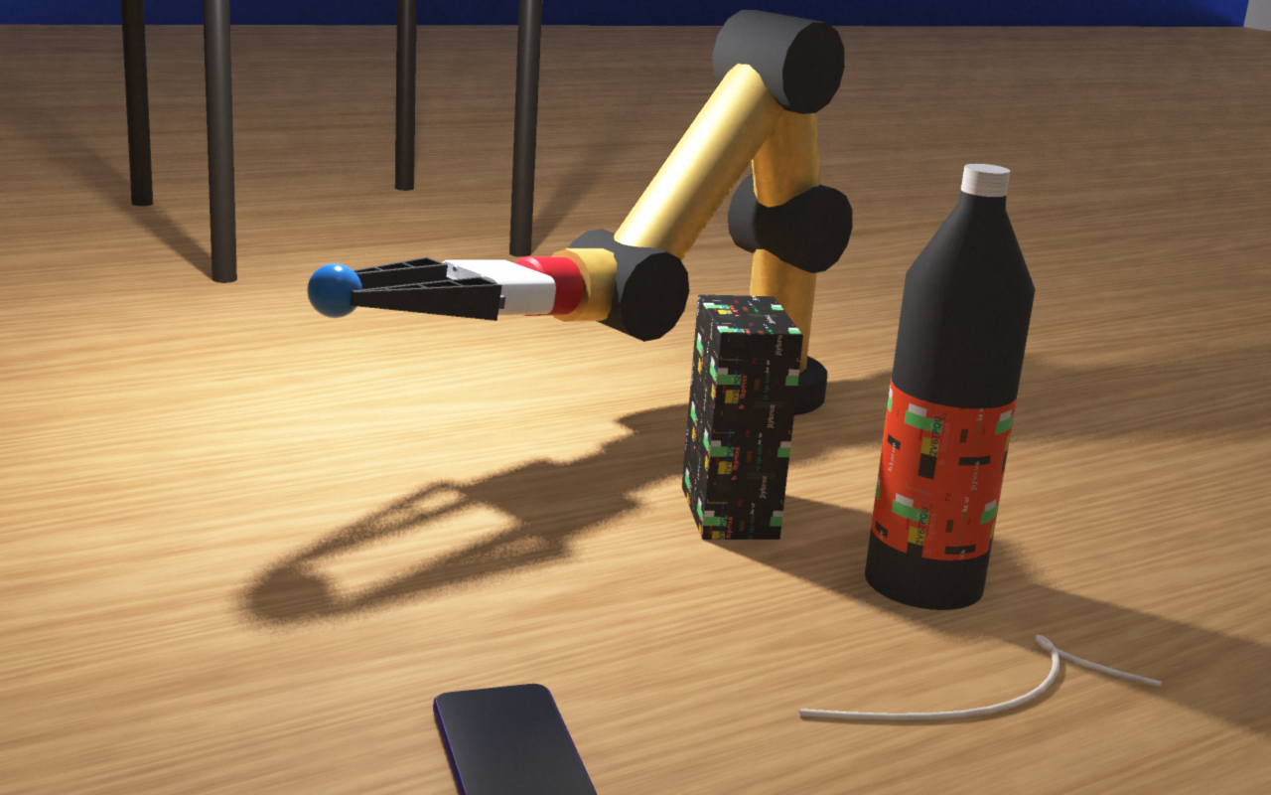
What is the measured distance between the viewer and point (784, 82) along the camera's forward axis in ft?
4.12

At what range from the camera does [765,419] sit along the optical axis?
43.47 inches

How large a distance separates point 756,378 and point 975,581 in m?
0.22

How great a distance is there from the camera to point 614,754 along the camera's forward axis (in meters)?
0.86

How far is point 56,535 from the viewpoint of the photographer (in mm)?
1068

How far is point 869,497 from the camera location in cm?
123.2

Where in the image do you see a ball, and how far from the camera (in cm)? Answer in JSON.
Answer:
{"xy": [333, 290], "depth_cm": 105.5}

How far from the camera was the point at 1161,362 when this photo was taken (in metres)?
1.64

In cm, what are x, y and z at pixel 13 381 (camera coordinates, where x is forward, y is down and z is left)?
(134.6, -1.5, 57.1)

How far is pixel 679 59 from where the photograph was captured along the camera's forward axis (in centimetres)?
374.3

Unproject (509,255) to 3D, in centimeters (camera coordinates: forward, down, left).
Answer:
(186.7, -18.0, 16.0)

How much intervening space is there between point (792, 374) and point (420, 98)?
1.99m

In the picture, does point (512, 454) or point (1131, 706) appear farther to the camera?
point (512, 454)

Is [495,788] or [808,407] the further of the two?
[808,407]

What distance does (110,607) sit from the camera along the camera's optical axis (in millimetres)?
976

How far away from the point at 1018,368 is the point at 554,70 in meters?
2.56

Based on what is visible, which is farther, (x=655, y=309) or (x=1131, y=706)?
(x=655, y=309)

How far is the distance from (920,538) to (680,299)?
1.144ft
